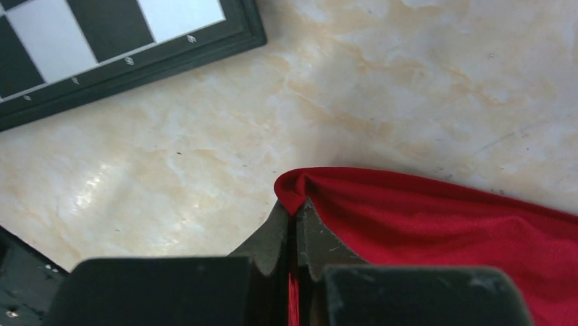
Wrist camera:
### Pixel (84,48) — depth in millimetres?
153

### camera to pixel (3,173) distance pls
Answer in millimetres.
232

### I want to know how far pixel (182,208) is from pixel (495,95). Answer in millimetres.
190

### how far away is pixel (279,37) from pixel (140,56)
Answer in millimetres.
67

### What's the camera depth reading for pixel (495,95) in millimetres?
143

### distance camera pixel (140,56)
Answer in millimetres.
149

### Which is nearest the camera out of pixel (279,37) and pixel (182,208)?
pixel (279,37)

